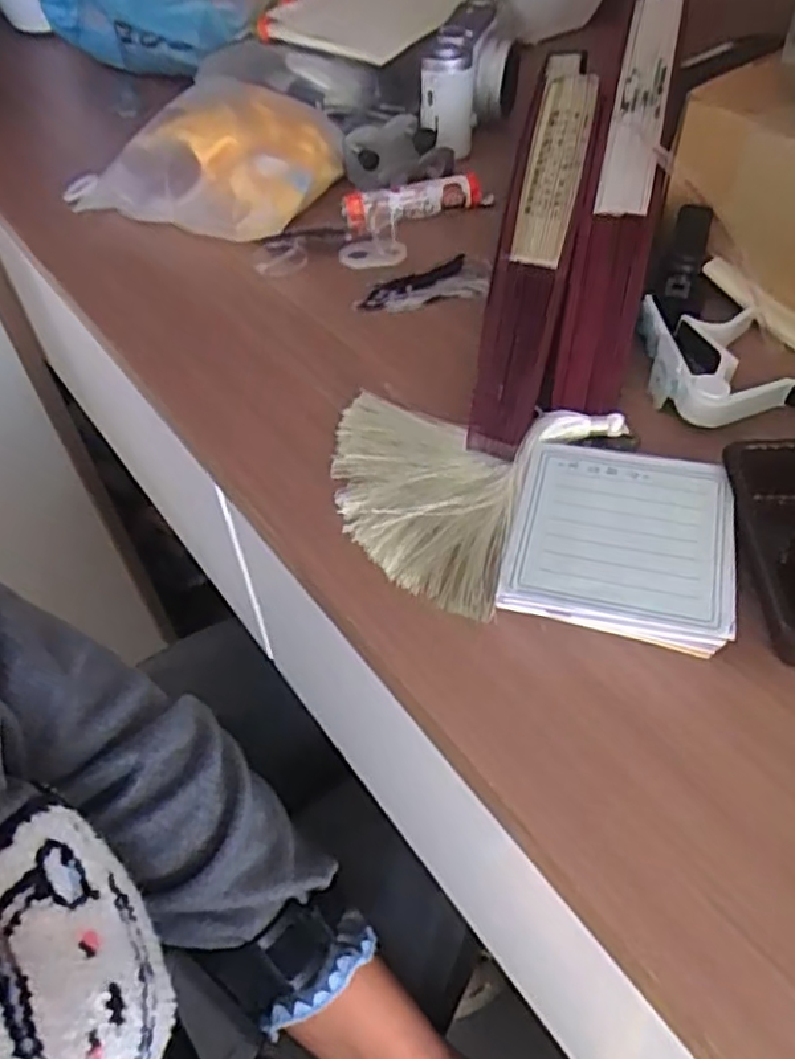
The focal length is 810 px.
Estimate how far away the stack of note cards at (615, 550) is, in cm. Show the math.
Endpoints: (502, 554), (735, 553)
Physical size ≈ 8.4 cm
Apparent size = √((735 − 502)² + (554 − 553)²) = 233 px
Distance from the camera = focal length × physical size / apparent size = 810 × 8.4 / 233 = 29.2 cm
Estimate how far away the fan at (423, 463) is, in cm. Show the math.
Endpoints: (595, 75), (347, 532)
Physical size ≈ 24.2 cm
Apparent size = √((595 − 347)² + (532 − 75)²) = 520 px
Distance from the camera = focal length × physical size / apparent size = 810 × 24.2 / 520 = 37.7 cm
